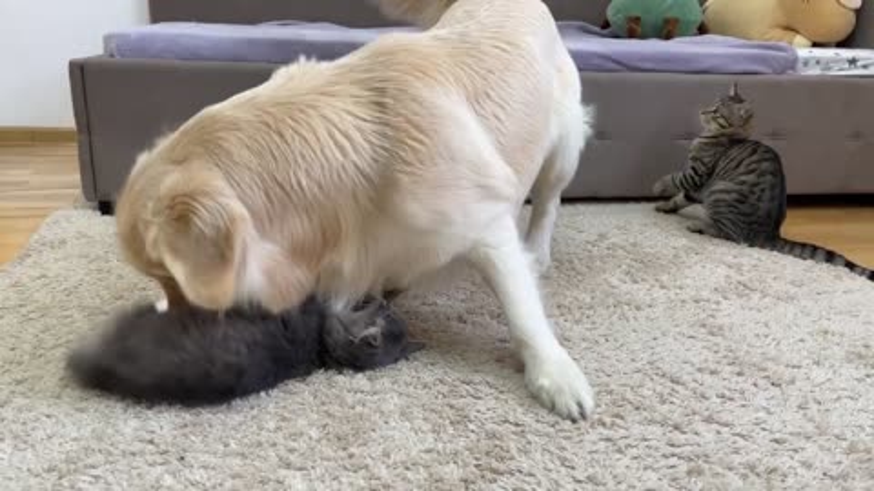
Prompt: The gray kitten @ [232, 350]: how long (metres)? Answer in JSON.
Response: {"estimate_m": 0.36}

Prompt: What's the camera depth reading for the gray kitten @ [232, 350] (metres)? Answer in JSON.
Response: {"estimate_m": 1.24}

